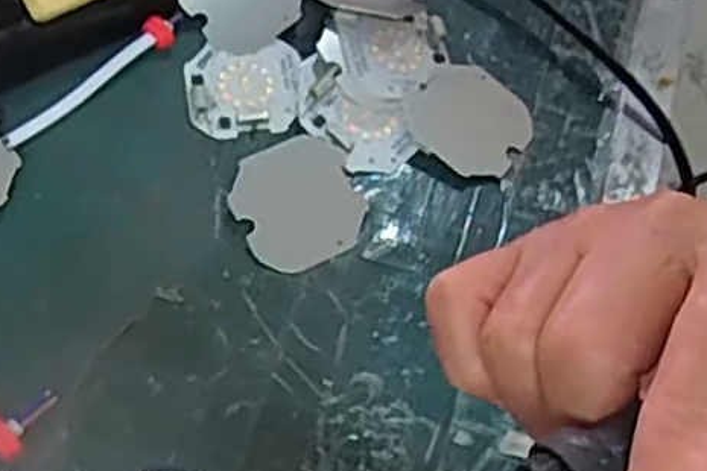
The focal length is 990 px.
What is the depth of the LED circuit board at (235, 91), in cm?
39.7
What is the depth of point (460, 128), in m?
0.392
